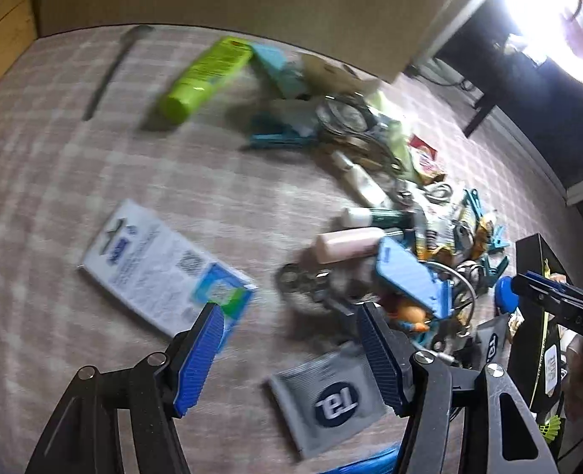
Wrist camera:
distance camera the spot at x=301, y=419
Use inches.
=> 5.4
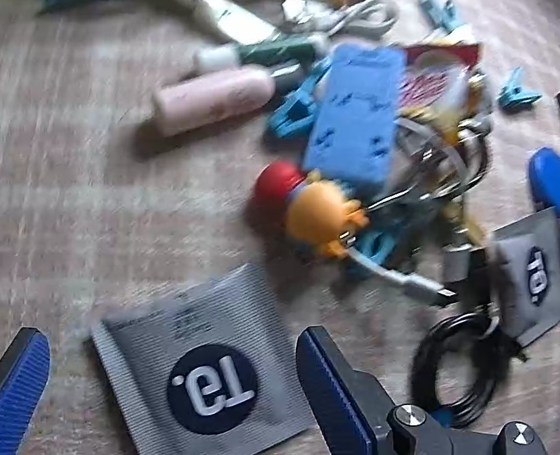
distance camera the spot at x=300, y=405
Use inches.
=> 6.2
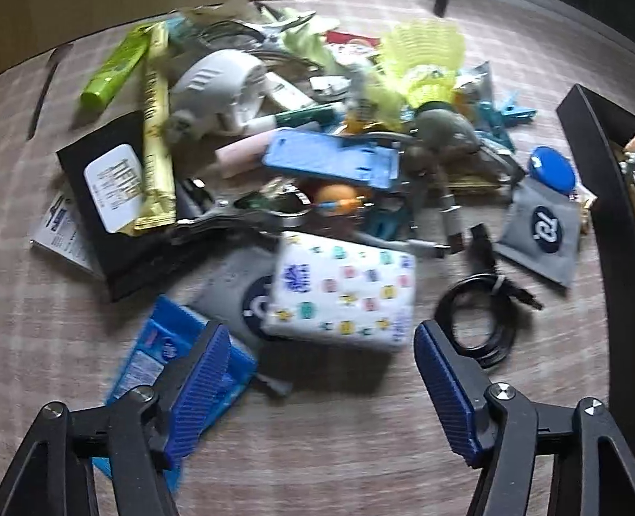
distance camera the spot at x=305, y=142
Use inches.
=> 7.4
